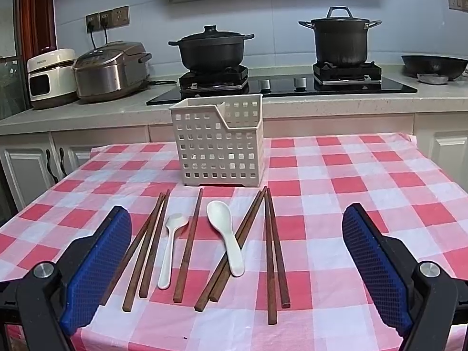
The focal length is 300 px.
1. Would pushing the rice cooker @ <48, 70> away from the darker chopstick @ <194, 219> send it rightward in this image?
No
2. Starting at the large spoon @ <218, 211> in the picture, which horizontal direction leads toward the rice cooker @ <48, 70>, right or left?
Left
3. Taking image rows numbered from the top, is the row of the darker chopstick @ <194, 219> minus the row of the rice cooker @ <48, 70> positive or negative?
Positive
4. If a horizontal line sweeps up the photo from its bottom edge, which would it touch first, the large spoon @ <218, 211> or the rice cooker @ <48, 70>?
The large spoon
